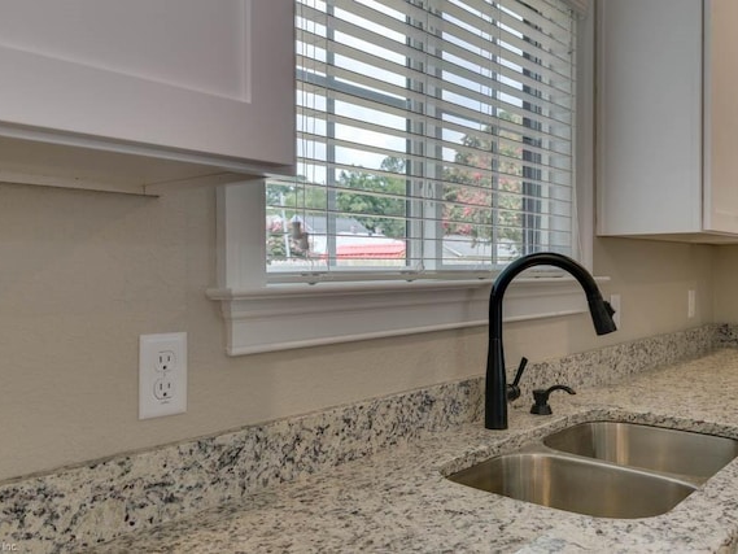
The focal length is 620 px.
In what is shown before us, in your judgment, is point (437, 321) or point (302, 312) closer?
point (302, 312)

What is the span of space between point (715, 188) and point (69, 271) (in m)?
1.64

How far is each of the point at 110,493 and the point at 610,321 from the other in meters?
0.94

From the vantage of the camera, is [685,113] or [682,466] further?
[685,113]

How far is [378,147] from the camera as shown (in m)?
1.22

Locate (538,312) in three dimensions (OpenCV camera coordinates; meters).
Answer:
(0.44, 0.09, 1.60)

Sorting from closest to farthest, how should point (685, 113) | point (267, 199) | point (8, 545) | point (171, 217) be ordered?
point (8, 545) → point (171, 217) → point (267, 199) → point (685, 113)

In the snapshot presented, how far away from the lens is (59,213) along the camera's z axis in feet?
2.56

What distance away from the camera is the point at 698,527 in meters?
0.82

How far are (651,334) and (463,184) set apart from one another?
1.16 m

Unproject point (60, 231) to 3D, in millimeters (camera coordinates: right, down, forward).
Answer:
(-384, -57, 782)

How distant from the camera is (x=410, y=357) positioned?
126cm

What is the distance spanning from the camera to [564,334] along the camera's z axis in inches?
67.5

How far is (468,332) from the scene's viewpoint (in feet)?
4.60

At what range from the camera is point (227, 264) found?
95 cm

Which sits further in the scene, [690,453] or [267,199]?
[690,453]

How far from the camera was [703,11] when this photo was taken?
1.67m

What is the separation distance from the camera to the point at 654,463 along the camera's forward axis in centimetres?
142

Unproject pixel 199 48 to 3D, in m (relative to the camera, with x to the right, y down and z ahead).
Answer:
(-0.16, -0.22, 0.59)

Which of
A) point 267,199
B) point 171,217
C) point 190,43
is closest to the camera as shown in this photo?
point 190,43

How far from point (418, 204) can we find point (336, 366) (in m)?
0.43

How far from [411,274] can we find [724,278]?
2051 millimetres

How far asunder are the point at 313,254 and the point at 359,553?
0.53 m
